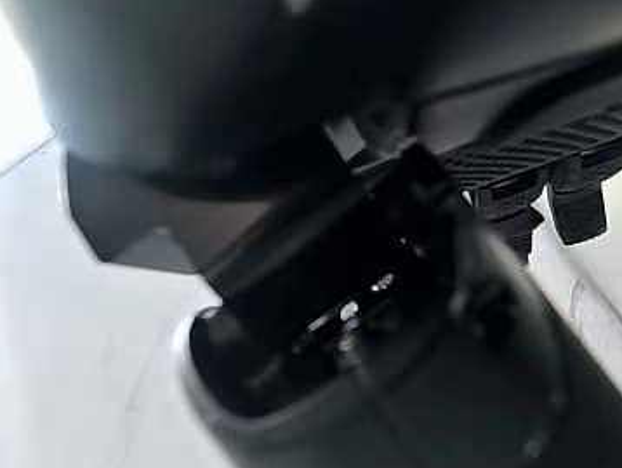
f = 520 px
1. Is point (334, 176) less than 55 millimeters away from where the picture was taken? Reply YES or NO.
NO
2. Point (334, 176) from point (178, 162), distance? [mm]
20
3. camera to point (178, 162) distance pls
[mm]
67
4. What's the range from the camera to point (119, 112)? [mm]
62
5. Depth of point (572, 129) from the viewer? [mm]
81
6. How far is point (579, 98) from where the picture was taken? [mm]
69
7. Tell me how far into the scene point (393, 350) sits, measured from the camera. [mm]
61
